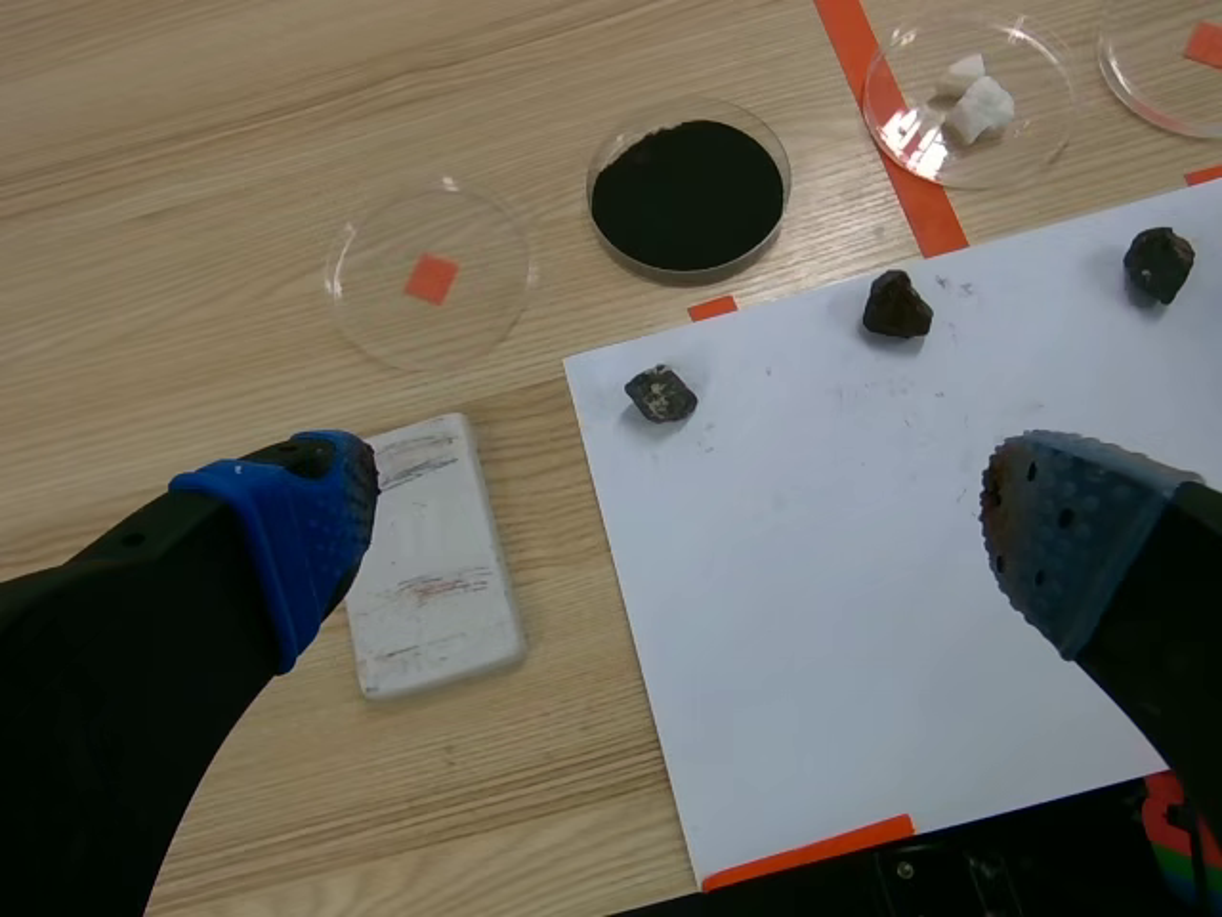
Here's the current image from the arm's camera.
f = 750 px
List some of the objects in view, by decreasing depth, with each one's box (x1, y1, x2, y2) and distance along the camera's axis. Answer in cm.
1. petri dish: [863, 11, 1077, 189]; 33.7 cm
2. petri dish: [325, 176, 535, 371]; 33.7 cm
3. black powder: [590, 120, 785, 271]; 33.2 cm
4. white rock: [936, 53, 987, 99]; 32.6 cm
5. petri dish: [586, 97, 790, 285]; 32.5 cm
6. white rock: [945, 76, 1016, 145]; 31.9 cm
7. dark rock: [863, 269, 934, 338]; 29.5 cm
8. dark rock: [1125, 227, 1195, 304]; 29.1 cm
9. dark rock: [624, 365, 699, 424]; 29.0 cm
10. white paper sheet: [565, 181, 1222, 881]; 27.8 cm

